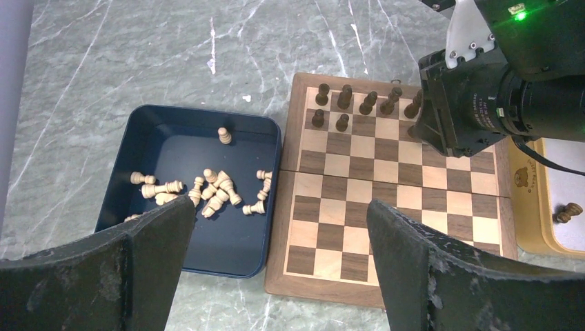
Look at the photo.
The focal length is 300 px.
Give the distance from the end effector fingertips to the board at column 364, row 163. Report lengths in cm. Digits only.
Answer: 24.6
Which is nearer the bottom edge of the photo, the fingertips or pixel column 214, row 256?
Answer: pixel column 214, row 256
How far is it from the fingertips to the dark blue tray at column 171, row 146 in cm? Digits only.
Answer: 30.2
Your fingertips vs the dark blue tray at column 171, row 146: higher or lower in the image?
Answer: lower
